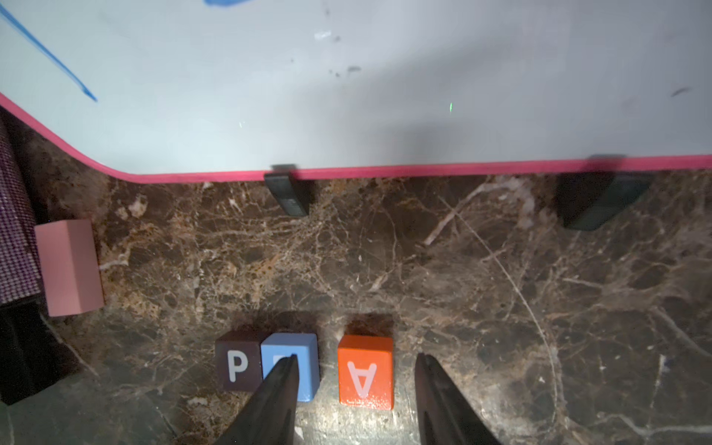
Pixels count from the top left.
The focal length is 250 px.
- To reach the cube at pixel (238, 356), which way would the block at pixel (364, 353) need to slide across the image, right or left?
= left
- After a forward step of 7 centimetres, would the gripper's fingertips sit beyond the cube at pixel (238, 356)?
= yes
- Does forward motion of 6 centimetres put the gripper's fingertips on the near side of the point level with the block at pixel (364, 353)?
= no
